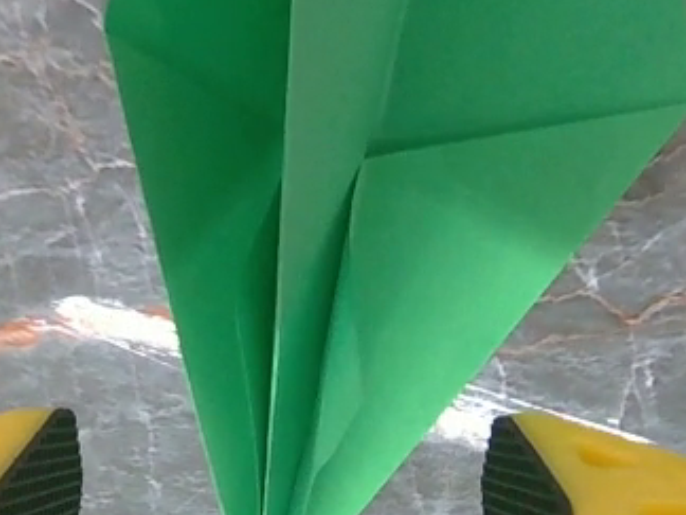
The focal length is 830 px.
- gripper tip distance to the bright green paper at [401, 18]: 2.8 inches
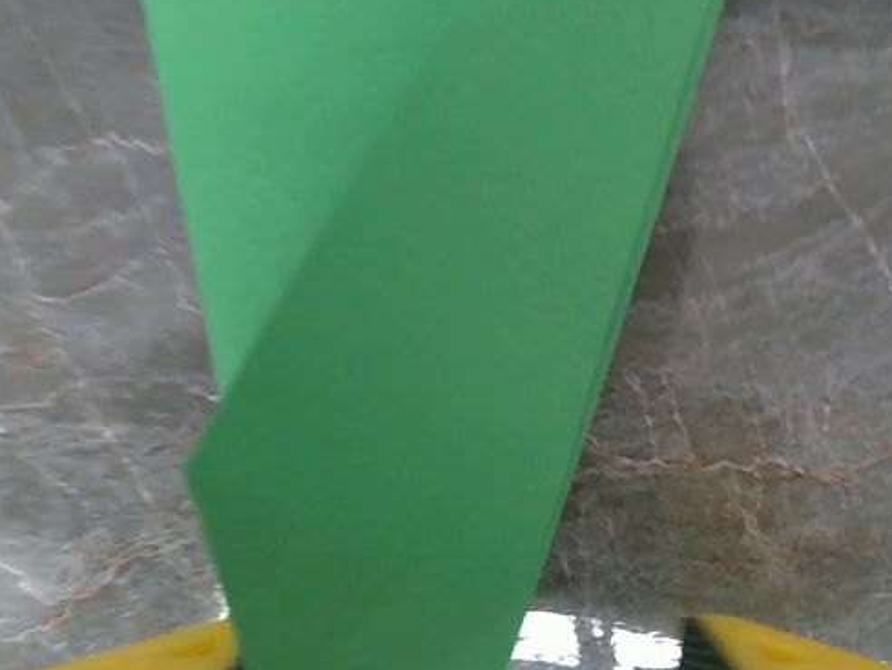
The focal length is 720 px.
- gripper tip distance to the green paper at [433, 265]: 2.0 inches
